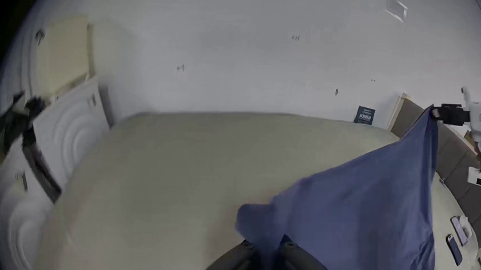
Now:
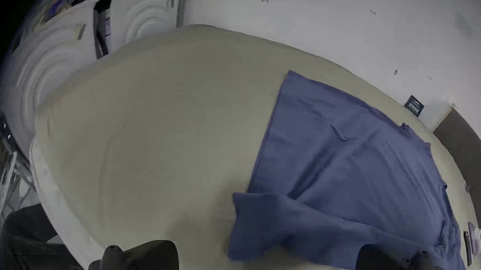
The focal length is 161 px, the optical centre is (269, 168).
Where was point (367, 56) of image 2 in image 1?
[304, 89]
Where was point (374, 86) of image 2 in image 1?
[320, 115]
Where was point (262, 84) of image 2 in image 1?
[203, 239]
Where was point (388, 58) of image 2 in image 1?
[326, 81]
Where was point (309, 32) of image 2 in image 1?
[237, 89]
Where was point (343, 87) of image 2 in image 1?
[285, 165]
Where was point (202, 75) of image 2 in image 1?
[152, 247]
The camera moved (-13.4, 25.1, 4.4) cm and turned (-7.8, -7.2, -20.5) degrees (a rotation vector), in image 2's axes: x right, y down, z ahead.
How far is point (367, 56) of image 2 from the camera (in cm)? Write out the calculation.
Same point in image 1: (304, 89)
Lens distortion: too large to triangulate
Depth by eye ≈ 74.1 cm
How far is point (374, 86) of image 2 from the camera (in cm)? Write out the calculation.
Same point in image 1: (320, 115)
Lens distortion: too large to triangulate
Depth by eye ≈ 86.3 cm
